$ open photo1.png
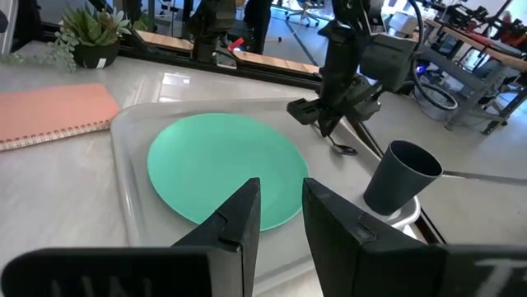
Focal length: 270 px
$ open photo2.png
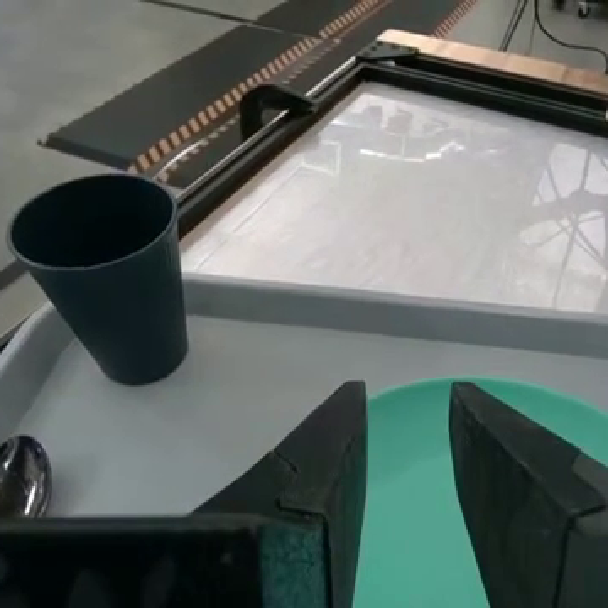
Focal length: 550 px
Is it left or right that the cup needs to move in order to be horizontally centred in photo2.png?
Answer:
Right.
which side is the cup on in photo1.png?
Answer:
Right.
